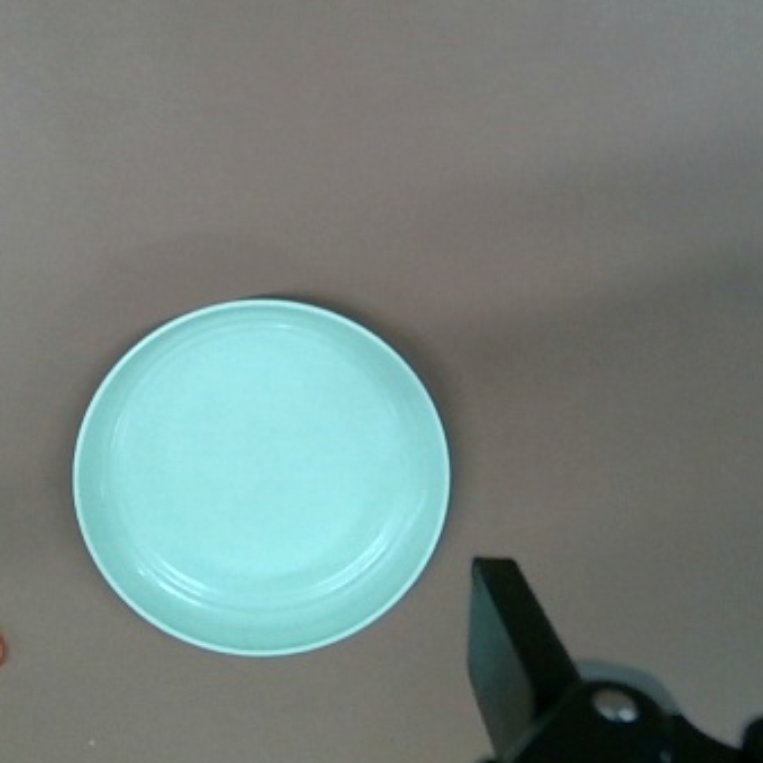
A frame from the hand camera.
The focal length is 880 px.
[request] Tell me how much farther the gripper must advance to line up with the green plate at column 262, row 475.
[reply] 306 mm
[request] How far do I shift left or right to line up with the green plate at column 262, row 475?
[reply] right 5 mm
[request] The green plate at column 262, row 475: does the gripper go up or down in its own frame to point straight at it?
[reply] down
